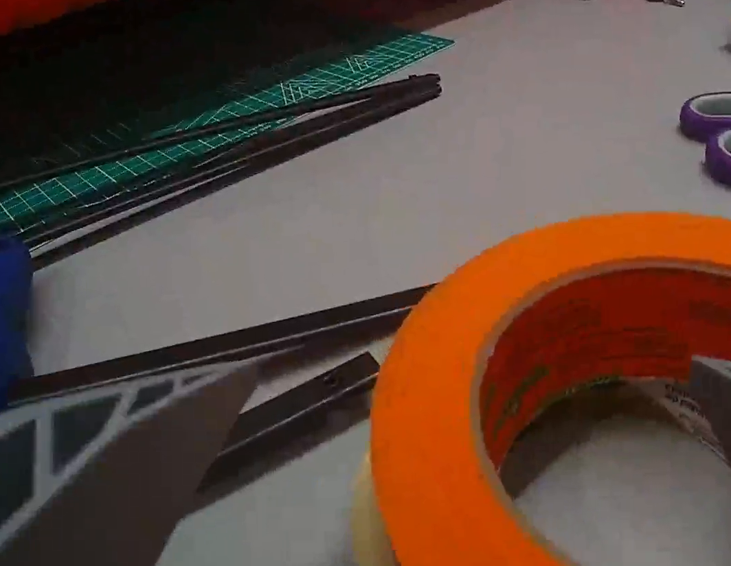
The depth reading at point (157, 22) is 57.3 cm.
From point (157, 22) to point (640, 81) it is 42.2 cm.
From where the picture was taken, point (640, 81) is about 34.9 cm away.
